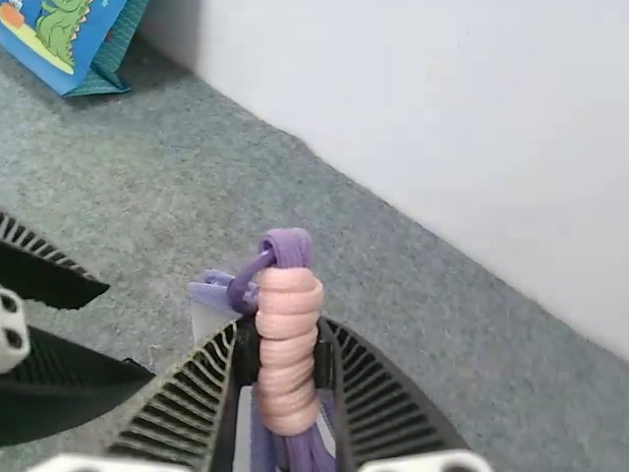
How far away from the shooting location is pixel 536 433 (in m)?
0.368

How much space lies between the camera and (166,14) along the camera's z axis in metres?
0.579

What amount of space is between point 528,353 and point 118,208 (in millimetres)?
388

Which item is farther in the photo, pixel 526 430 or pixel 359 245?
pixel 359 245

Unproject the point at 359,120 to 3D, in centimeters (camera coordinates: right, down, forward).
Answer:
(5.0, -12.6, 50.2)

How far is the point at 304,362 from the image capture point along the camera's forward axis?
0.108 metres

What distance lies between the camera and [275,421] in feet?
0.347

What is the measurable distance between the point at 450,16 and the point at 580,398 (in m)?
0.348

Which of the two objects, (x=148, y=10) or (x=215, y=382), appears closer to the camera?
(x=215, y=382)

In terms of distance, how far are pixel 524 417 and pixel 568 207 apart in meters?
0.192

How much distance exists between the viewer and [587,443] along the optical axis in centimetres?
37.3

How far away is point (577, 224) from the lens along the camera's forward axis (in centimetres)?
42.5

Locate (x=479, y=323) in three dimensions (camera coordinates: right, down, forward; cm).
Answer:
(15.3, 8.1, 42.2)

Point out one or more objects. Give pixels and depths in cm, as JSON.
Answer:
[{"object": "white wall", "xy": [443, 116], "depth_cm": 44.4}]

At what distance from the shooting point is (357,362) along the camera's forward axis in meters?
0.101

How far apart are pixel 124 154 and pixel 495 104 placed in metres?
0.351

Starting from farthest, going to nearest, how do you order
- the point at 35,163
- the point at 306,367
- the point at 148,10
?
the point at 148,10 > the point at 35,163 > the point at 306,367

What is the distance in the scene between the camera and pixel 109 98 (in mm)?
495
